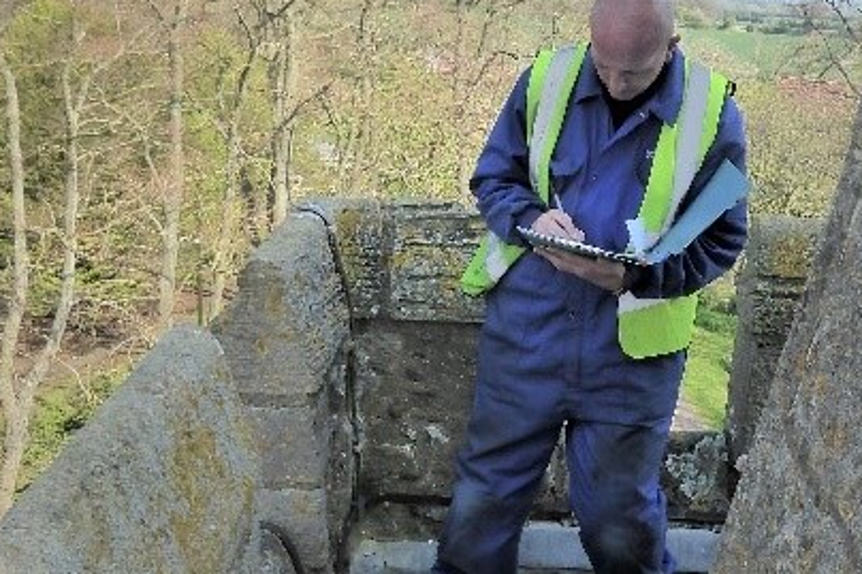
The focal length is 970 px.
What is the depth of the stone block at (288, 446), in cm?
263.1
